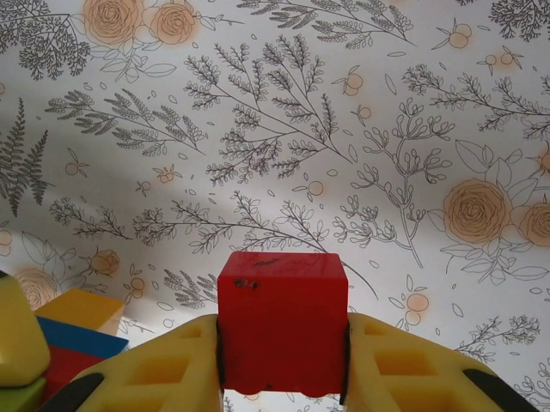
Question: Which side of the small red lego brick @ column 284, row 300, left or right, should a spoon go if it must sit between the small red lego brick @ column 284, row 300 and the blue brick @ column 64, row 335 in the picture?
(A) right
(B) left
Answer: B

Question: In a list sorted by decreasing x-coordinate, would an object exactly at the image centre come after or before the blue brick @ column 64, row 335?
(A) after
(B) before
Answer: B

